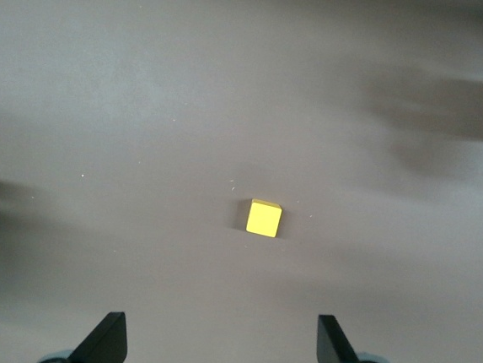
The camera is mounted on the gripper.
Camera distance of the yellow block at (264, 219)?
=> Depth: 539 mm.
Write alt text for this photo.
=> A small yellow block sits on a plain grey surface, with two dark gripper fingers at the bottom edge.
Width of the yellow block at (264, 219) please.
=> Close to 51 mm.
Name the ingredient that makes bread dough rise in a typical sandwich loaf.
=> Yeast.
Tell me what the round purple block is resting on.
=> The block is yellow and box-shaped, not round or purple; it's on a plain grey surface.
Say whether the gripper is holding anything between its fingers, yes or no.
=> No, it's empty.
